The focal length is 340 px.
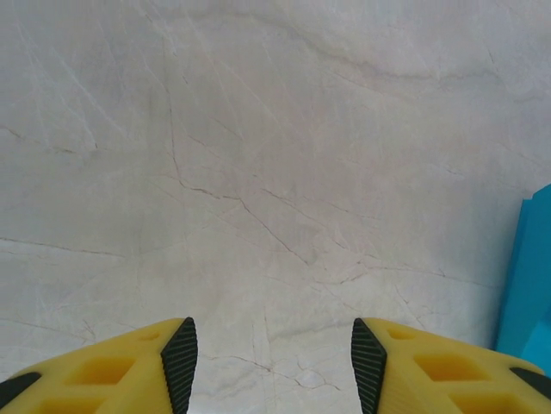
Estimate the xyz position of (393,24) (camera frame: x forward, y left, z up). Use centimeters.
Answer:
(25.4, -9.3, 13.9)

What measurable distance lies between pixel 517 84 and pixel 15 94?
376mm

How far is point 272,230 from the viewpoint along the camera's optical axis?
0.21 meters

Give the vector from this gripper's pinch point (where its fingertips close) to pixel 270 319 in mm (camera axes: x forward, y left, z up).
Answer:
(111, 1, -32)

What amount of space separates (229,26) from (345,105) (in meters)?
0.09

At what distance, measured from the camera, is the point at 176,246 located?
0.19 m

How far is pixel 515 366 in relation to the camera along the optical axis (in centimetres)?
6.3

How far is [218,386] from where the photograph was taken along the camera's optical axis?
0.19m

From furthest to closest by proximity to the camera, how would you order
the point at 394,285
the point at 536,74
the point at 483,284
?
the point at 536,74 → the point at 483,284 → the point at 394,285

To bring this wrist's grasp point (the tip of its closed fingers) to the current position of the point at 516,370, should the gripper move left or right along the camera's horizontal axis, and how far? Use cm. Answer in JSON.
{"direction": "right", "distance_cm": 4.5}

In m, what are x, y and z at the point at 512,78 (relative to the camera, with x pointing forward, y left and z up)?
(0.297, -0.215, 0.115)

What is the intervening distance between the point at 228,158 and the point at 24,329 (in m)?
0.14

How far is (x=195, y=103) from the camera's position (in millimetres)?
198

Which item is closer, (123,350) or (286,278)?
(123,350)

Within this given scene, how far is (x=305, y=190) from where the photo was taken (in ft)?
0.72

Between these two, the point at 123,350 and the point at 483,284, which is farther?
the point at 483,284

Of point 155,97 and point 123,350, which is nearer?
point 123,350

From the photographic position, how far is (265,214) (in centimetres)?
20.8

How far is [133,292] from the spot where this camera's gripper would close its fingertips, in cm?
11.3

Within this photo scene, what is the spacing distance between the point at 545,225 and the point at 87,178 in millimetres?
308

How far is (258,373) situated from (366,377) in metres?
0.13

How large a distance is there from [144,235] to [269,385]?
115 millimetres

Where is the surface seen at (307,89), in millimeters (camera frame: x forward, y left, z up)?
(224, -25, 79)

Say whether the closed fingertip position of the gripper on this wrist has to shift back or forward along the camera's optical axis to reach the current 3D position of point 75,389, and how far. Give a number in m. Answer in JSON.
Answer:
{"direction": "back", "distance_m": 0.035}

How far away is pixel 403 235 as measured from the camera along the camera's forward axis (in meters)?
0.24

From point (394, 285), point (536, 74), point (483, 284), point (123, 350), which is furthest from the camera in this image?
point (536, 74)

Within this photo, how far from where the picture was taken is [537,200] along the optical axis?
263mm
